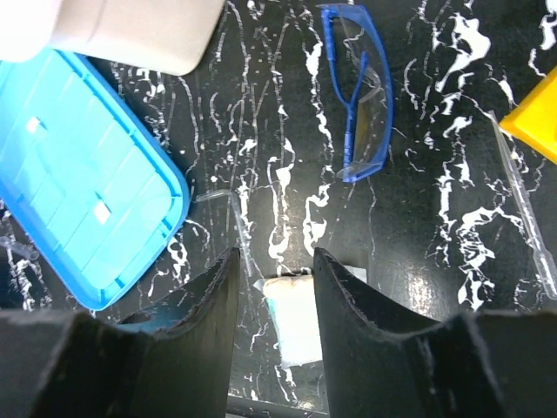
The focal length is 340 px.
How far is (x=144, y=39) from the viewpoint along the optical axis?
0.270 meters

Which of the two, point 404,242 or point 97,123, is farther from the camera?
point 97,123

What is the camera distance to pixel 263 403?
0.388 m

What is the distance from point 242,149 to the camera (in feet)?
1.137

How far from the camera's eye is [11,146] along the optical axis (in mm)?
463

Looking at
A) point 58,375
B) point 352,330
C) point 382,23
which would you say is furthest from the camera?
point 382,23

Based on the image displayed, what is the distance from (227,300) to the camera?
0.108 meters

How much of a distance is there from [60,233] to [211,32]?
0.331 m

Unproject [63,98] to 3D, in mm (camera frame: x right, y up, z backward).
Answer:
(-269, 140, -416)

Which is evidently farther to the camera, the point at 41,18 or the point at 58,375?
the point at 41,18

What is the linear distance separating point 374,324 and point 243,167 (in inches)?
11.59

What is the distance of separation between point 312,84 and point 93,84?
0.874 ft

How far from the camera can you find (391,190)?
30.0cm

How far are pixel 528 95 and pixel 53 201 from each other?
53.2 centimetres

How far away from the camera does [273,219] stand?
34.6 centimetres

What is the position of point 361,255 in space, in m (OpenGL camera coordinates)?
(0.075, -0.040, -0.319)

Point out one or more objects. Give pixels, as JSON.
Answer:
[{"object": "thin clear pipette", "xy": [522, 205]}]

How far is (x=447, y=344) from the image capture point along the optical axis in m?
0.038
